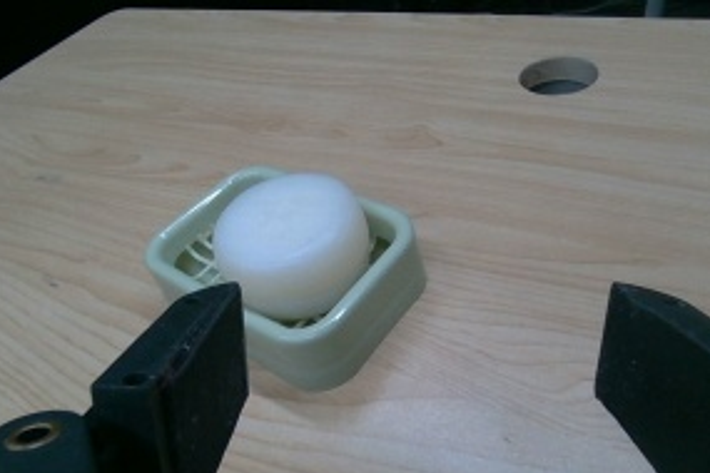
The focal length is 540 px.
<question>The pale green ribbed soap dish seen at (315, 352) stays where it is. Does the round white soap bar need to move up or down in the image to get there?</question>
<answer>down</answer>
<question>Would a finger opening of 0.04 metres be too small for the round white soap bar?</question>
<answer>yep</answer>
